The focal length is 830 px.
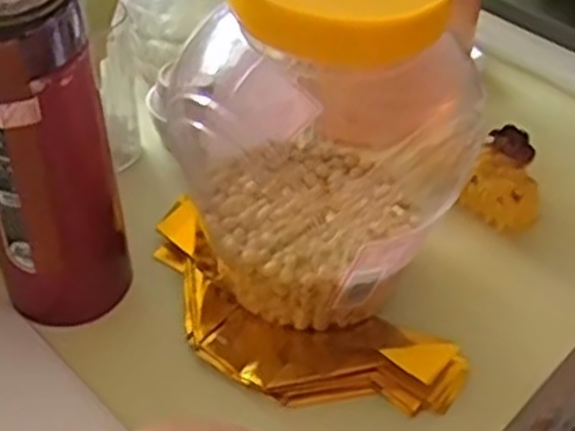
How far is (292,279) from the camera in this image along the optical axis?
40.2 cm

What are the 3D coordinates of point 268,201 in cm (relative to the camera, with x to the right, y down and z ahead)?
(-1.0, -0.7, 43.1)

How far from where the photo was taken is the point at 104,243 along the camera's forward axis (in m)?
0.441

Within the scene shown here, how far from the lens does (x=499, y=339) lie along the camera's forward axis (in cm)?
45.3

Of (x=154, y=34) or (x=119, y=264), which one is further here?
(x=154, y=34)

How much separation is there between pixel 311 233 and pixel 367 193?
2.11 inches

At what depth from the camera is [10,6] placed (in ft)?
1.069

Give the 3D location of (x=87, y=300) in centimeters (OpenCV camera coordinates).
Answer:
(-10.5, 4.5, 43.7)

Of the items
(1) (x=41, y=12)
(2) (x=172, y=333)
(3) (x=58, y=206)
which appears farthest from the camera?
(2) (x=172, y=333)

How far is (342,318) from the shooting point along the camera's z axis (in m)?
0.441

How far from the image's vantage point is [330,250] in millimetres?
410

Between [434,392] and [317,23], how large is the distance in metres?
0.197

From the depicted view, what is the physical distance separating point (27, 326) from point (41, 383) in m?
0.038

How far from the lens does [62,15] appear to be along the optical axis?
0.346 metres

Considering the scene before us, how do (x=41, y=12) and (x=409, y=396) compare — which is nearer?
(x=41, y=12)

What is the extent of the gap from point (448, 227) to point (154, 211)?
7.57 inches

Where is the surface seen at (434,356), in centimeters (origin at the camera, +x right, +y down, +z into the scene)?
(7.6, 7.3, 42.7)

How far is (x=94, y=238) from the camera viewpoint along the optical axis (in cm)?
42.8

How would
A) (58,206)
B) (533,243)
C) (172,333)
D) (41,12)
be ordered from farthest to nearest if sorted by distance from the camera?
1. (533,243)
2. (172,333)
3. (58,206)
4. (41,12)

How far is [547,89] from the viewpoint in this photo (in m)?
0.595

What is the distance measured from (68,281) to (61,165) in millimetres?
65

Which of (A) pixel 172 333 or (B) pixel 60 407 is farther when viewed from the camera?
(A) pixel 172 333
